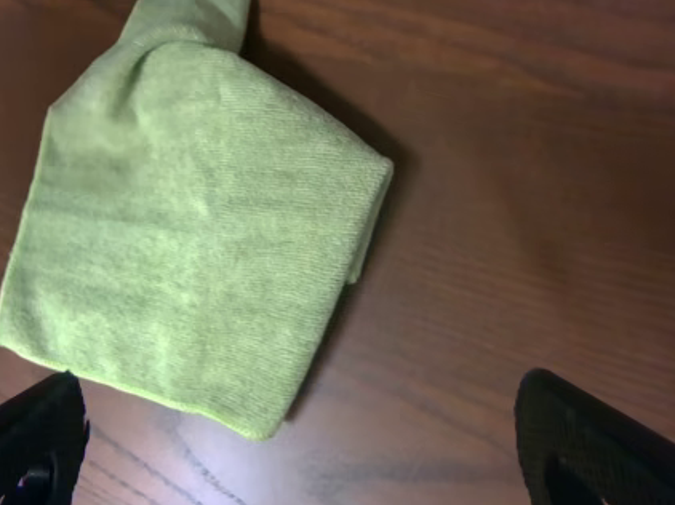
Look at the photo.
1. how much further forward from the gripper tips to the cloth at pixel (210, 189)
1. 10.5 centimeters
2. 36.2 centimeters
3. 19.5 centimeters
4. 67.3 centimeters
3.
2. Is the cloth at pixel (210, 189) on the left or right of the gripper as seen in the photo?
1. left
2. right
1.
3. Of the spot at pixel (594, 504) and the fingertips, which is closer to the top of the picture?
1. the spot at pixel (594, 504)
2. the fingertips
2.
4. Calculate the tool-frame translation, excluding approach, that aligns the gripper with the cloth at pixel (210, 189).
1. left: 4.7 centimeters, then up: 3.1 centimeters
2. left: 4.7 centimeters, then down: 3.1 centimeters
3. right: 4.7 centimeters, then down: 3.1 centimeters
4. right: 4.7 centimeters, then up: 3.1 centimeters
2.
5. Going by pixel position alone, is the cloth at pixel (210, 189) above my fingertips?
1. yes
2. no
1.
